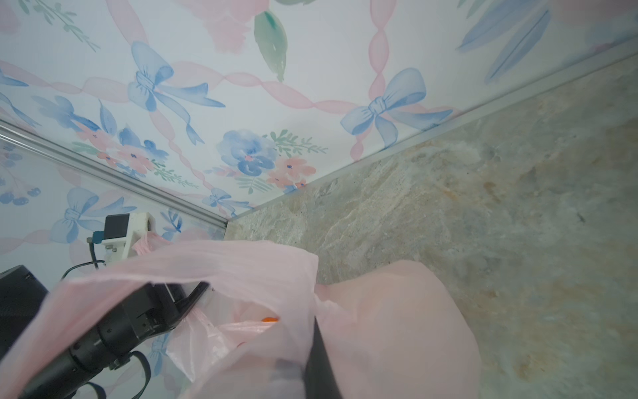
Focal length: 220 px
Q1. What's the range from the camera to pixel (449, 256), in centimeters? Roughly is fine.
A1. It's 28 cm away.

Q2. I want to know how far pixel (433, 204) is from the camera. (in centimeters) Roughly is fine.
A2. 32 cm from the camera.

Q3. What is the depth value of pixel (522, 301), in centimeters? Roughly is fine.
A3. It's about 22 cm away.

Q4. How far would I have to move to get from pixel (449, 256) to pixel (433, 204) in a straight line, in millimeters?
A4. approx 72 mm

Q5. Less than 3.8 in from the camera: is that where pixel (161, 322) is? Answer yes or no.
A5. No.

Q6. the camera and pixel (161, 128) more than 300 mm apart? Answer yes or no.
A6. Yes.

